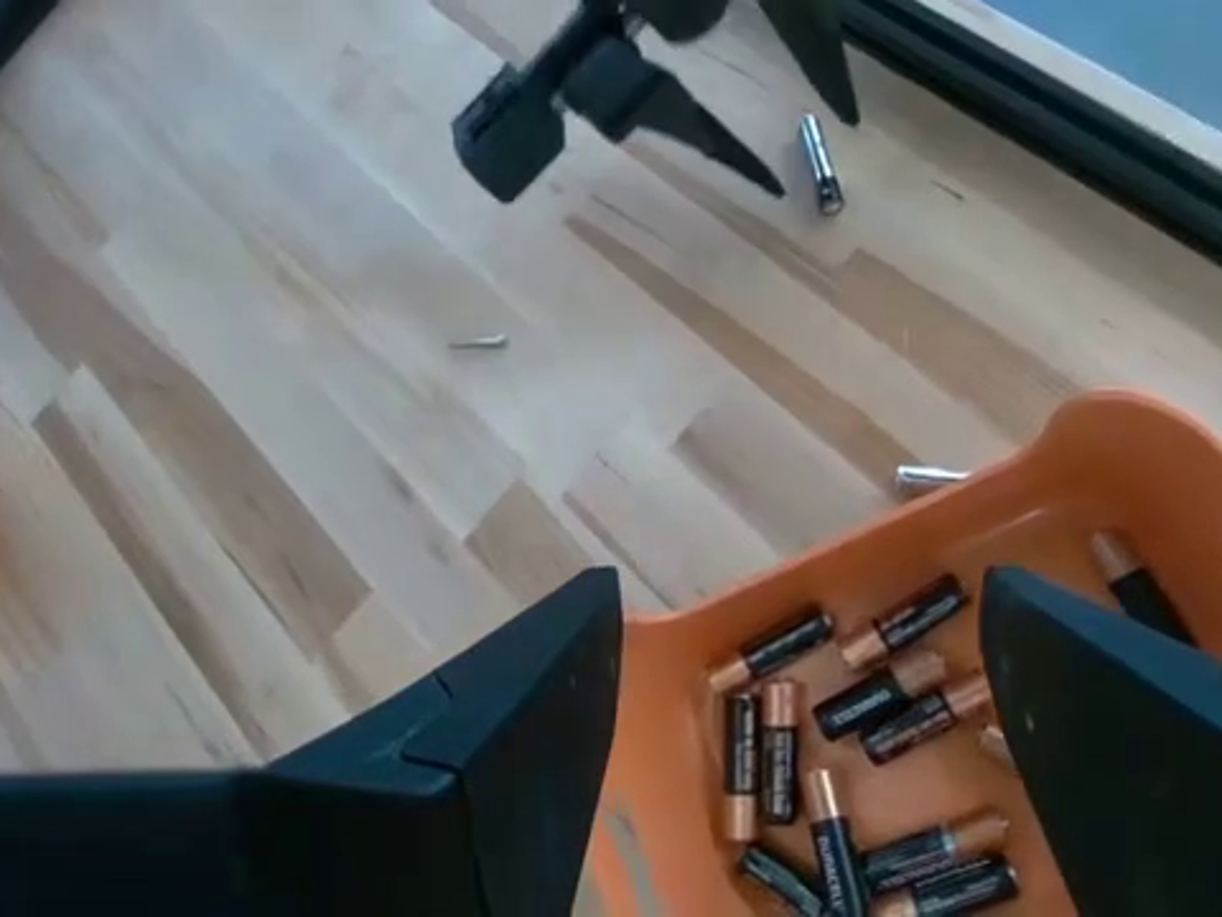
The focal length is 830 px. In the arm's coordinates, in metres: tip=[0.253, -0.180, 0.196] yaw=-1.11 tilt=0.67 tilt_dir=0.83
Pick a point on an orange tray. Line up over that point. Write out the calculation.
Orange tray: at (1177, 497)
Spot straight below the gripper: (913, 651)
Error right in the picture ≈ 0.081 m
Error up in the picture ≈ 0.042 m
Picture right, in the arm's axes = (cos(yaw), sin(yaw)) = (cos(-1.11), sin(-1.11)) = (0.445, -0.896)
Picture up, in the arm's axes = (-sin(yaw), cos(yaw)) = (0.896, 0.445)
Move = error right · picture right + error up · picture up = 0.081 · (0.445, -0.896) + 0.042 · (0.896, 0.445) = (0.074, -0.054) m
Goal = tip + move = (0.253, -0.180) + (0.074, -0.054) = (0.327, -0.234) m
Length of the move = √(0.074² + (-0.054)²) = 0.092 m
Already lined up (within 0.02 m)? 0.092 ≥ 0.02, so no
